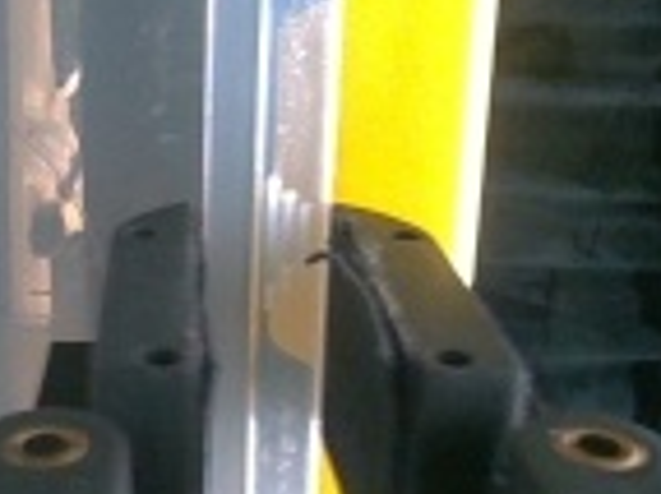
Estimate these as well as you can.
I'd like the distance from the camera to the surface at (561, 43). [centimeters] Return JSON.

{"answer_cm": 194}

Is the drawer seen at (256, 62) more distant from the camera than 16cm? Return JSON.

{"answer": false}

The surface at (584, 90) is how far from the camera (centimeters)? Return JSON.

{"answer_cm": 196}

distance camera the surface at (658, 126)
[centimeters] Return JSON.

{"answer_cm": 199}

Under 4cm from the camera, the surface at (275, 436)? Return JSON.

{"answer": false}

